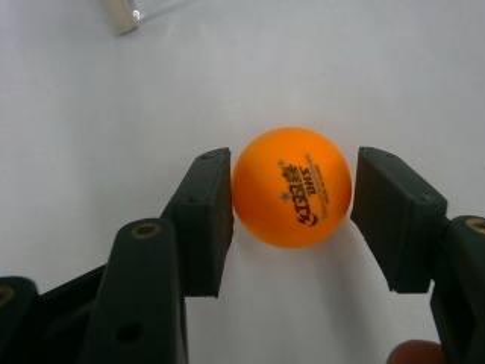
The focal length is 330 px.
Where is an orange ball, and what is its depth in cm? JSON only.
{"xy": [291, 181], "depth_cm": 9.3}
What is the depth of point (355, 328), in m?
0.121
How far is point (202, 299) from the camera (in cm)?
12.5
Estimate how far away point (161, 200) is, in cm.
13.1
